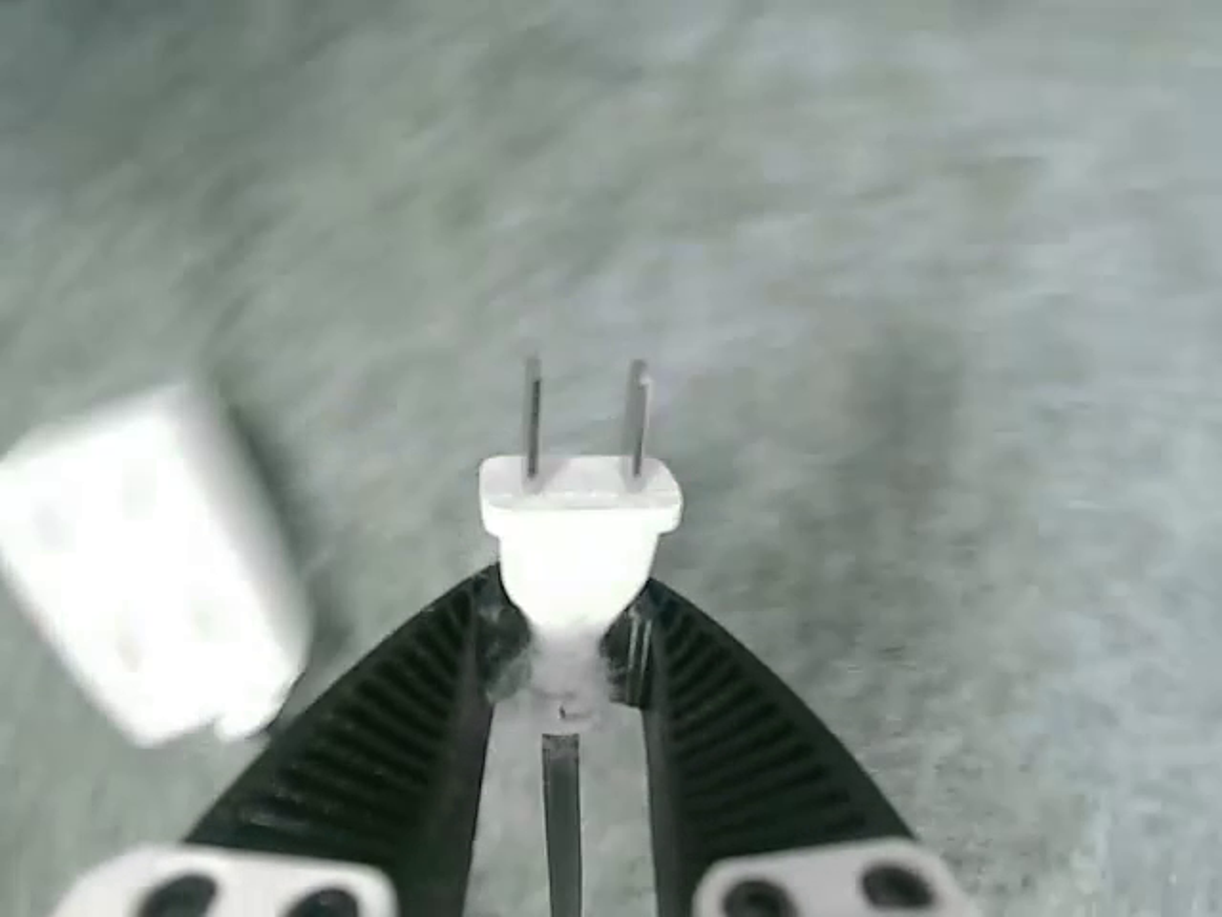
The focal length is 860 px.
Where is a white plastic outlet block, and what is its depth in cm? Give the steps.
Pixel: (144, 564)
Edge pixels: (85, 414), (216, 736)
Apparent size = sqrt((216 - 85)^2 + (736 - 414)^2) = 348 px
True size ≈ 6.5 cm
Distance from the camera = focal length * true size / apparent size = 860 * 6.5 / 348 = 16.1 cm
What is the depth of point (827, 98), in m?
0.15
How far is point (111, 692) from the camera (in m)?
0.16
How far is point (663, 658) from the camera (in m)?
0.11
